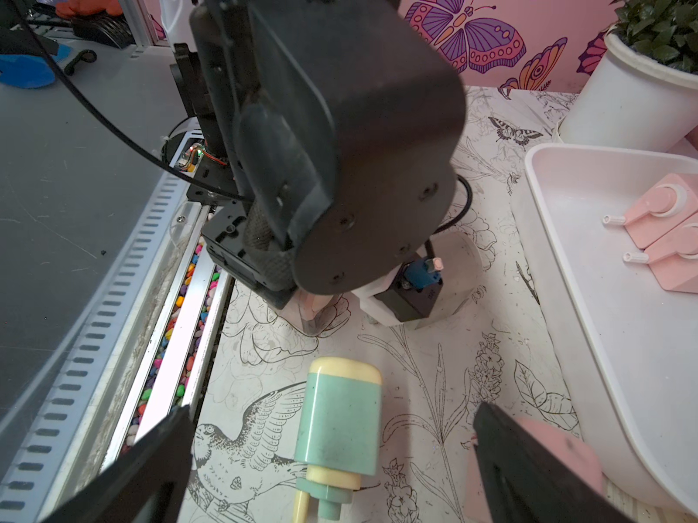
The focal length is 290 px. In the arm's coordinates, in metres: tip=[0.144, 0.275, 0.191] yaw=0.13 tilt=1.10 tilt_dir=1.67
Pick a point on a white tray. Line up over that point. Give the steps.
White tray: pixel (660, 353)
Where the gripper would land: (323, 454)
Error right in the picture ~ 0.348 m
Error up in the picture ~ 0.095 m
Picture right, in the arm's axes = (cos(yaw), sin(yaw)) = (cos(0.13), sin(0.13)) = (0.992, 0.130)
Picture up, in the arm's axes = (-sin(yaw), cos(yaw)) = (-0.130, 0.992)
Move = error right * picture right + error up * picture up = 0.348 * (0.992, 0.130) + 0.095 * (-0.130, 0.992) = (0.333, 0.139) m
New position = tip + move = (0.144, 0.275) + (0.333, 0.139) = (0.477, 0.414) m
Distance to move = sqrt(0.333**2 + 0.139**2) = 0.361 m
Lined up before moving (within 0.02 m)? 0.361 >= 0.02, so no
